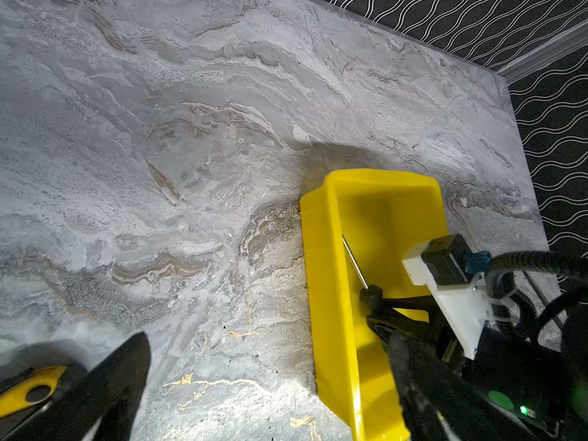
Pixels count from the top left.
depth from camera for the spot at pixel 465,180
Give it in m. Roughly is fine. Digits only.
0.51

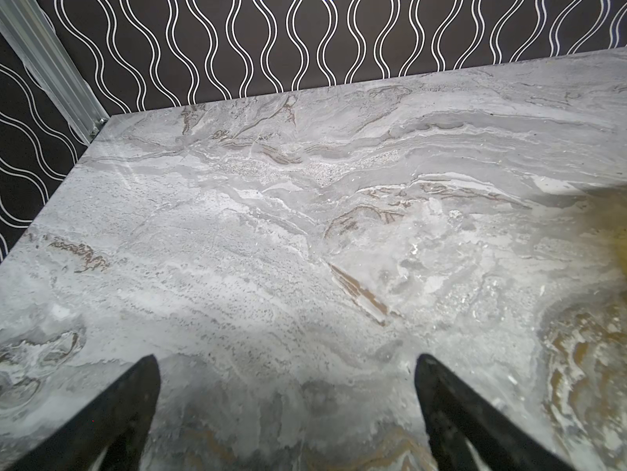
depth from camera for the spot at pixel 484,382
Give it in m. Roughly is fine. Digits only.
0.15

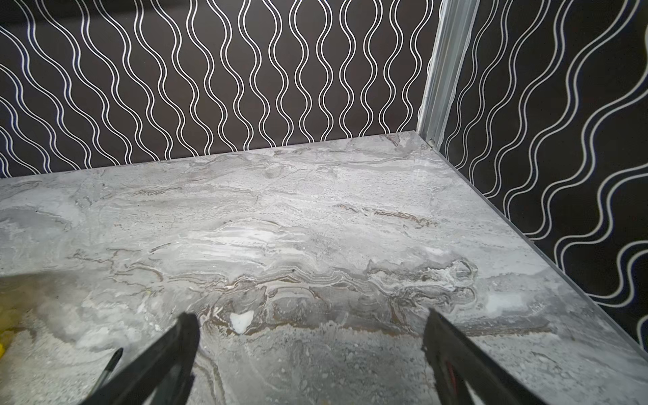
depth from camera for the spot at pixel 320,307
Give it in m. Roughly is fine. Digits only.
0.21

